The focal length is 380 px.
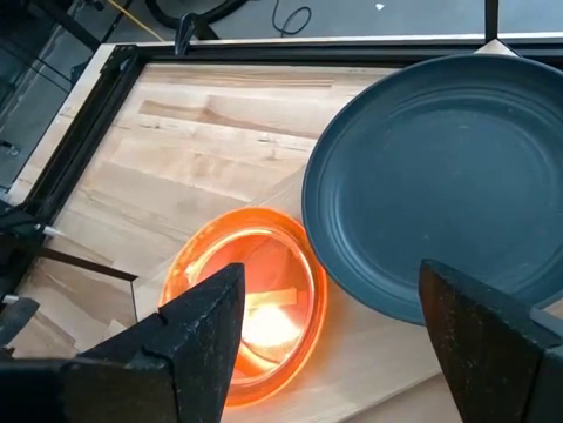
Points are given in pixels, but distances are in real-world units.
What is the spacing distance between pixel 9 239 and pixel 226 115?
0.369 m

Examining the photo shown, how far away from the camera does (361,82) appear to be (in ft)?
1.373

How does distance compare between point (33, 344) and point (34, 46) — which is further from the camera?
point (34, 46)

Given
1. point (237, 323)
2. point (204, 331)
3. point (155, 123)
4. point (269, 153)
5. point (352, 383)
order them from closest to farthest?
1. point (204, 331)
2. point (237, 323)
3. point (352, 383)
4. point (269, 153)
5. point (155, 123)

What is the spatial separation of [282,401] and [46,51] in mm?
4032

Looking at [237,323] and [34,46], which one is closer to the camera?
[237,323]

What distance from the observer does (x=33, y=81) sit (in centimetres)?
330.1

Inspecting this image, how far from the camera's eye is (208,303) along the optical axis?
78 millimetres

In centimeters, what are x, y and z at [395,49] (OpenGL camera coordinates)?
(12.0, 17.0, -39.4)

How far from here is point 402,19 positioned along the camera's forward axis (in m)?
1.668

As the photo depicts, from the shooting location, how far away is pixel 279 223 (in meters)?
0.331

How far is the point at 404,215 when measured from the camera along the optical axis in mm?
271

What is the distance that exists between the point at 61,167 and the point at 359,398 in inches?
23.36

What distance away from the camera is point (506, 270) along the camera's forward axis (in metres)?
0.219

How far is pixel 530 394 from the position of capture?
0.060 metres

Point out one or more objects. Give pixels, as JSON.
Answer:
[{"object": "orange plate", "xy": [249, 299]}]

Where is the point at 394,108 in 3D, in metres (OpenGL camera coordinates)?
(0.090, 0.082, -0.300)

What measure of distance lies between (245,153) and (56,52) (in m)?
3.599
